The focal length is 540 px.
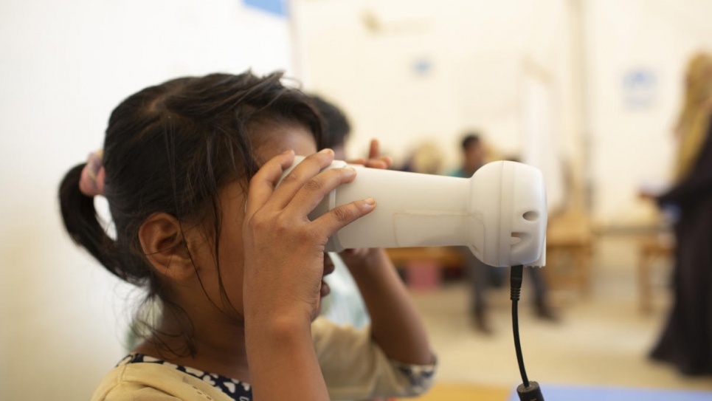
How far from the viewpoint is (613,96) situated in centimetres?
495

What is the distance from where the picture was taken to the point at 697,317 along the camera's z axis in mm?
2314

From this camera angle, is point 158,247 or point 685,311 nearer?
point 158,247

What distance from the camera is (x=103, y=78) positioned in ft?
3.01

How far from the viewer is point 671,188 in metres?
2.40

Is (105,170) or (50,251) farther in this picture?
(50,251)

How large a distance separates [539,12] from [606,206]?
1.94m

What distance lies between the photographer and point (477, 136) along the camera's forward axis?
11.5 ft

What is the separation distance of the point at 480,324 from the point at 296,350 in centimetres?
277

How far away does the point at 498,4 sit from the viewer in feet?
17.1

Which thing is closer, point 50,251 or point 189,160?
point 189,160

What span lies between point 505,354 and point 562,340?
0.38 meters

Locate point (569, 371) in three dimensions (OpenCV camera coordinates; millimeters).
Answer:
(968, 771, 2428)

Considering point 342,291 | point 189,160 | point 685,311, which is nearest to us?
point 189,160

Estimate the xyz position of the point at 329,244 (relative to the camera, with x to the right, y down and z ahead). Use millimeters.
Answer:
(-28, 46, 572)

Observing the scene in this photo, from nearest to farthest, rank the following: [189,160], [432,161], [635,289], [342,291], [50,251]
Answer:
[189,160] < [50,251] < [342,291] < [635,289] < [432,161]

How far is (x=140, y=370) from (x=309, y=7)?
5.67 m

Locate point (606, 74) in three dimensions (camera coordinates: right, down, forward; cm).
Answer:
(232, -117, 496)

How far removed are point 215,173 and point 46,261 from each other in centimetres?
40

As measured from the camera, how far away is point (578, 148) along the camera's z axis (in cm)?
511

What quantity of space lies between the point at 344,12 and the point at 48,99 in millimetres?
5166

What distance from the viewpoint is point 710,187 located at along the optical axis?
88.9 inches

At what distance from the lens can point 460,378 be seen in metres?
2.42
